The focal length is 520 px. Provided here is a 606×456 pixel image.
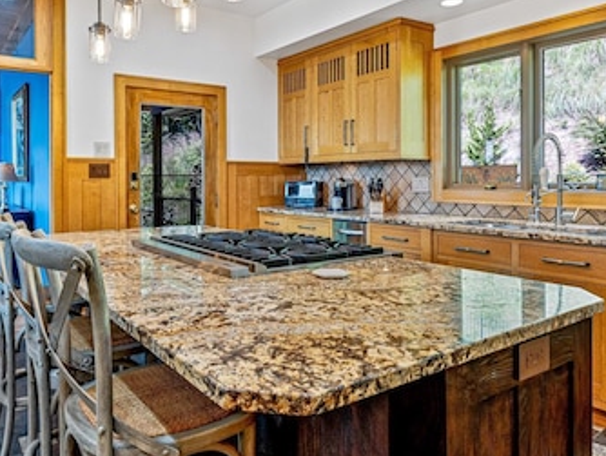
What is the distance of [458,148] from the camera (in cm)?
416

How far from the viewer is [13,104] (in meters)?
5.89

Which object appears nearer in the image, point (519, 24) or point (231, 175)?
point (519, 24)

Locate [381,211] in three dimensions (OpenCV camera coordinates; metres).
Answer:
(0.66, -0.16, 4.45)

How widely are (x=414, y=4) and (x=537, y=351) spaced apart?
297 centimetres

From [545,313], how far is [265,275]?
83cm

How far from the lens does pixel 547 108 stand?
3.61 meters

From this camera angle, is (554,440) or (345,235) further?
(345,235)

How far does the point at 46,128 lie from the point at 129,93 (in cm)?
74

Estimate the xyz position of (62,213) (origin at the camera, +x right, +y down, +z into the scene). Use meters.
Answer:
(-1.91, -0.13, 4.03)

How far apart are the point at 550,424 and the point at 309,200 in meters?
3.77

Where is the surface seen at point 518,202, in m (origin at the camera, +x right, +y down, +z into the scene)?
(1.48, -0.19, 3.69)

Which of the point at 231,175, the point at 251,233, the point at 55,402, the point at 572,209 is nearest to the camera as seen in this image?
the point at 55,402

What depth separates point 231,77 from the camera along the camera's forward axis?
4932 millimetres

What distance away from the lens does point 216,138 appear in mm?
4910

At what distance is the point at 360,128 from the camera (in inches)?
170

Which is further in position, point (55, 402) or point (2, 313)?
point (2, 313)

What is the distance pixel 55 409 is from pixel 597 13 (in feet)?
11.8

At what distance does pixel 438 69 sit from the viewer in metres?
4.10

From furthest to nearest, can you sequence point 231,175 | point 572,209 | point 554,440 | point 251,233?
point 231,175 → point 572,209 → point 251,233 → point 554,440

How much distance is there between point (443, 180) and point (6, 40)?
354cm

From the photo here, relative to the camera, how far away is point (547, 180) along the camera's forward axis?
344 cm

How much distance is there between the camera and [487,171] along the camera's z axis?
155 inches
